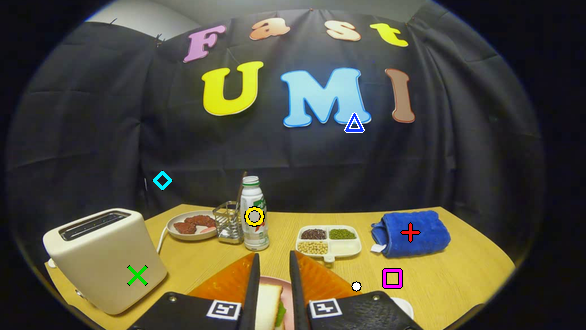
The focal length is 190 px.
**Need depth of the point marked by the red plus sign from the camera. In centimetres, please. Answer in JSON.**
{"answer_cm": 33.0}

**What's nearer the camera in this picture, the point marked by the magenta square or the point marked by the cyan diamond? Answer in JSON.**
{"answer": "point marked by the magenta square"}

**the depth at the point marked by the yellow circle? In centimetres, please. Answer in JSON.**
{"answer_cm": 40.1}

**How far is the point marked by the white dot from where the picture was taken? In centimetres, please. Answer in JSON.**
{"answer_cm": 25.5}

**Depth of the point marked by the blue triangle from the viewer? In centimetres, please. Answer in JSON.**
{"answer_cm": 73.5}

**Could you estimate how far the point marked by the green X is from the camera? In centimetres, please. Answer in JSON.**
{"answer_cm": 16.5}

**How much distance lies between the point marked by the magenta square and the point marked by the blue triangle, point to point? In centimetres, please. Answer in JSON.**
{"answer_cm": 65.8}

